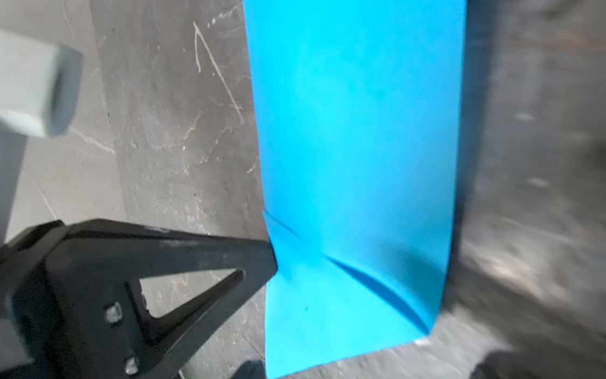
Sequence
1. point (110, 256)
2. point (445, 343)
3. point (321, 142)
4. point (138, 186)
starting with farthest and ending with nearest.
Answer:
point (138, 186) → point (110, 256) → point (321, 142) → point (445, 343)

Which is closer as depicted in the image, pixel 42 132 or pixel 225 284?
pixel 42 132

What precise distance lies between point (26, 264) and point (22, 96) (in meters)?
0.051

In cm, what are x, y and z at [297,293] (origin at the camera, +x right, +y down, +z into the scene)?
(-0.1, 4.2, 16.2)

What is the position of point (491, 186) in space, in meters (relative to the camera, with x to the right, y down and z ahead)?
(0.044, -0.001, 0.078)

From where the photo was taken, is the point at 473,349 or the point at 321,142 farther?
the point at 321,142

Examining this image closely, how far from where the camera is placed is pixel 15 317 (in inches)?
4.48

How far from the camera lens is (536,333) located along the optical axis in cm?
7.5

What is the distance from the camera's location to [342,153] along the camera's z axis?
115 mm

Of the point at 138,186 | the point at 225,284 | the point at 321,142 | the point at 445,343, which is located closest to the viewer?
the point at 445,343

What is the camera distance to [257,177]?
0.593 feet

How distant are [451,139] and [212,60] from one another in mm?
151

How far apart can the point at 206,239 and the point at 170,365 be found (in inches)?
1.91

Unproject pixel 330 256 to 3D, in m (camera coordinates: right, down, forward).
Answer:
(0.011, 0.023, 0.133)

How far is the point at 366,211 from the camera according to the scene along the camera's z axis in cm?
11.1

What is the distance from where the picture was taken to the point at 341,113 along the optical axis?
111 mm

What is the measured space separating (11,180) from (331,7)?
129 mm

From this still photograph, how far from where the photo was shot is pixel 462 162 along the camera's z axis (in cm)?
8.3

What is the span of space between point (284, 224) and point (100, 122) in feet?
1.718

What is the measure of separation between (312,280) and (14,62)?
11.8cm

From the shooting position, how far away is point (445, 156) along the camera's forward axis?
8.5 centimetres

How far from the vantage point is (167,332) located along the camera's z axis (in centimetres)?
17.1

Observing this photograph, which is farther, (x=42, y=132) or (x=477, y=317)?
(x=42, y=132)
